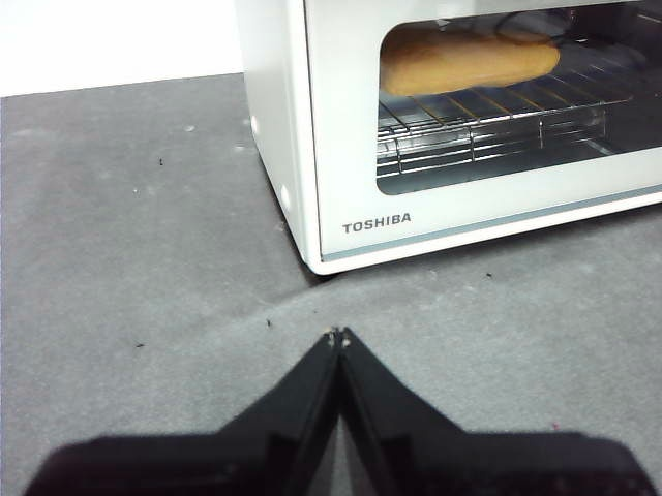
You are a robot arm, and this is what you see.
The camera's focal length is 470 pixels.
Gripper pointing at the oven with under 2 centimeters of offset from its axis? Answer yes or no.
No.
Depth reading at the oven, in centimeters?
24.3 centimeters.
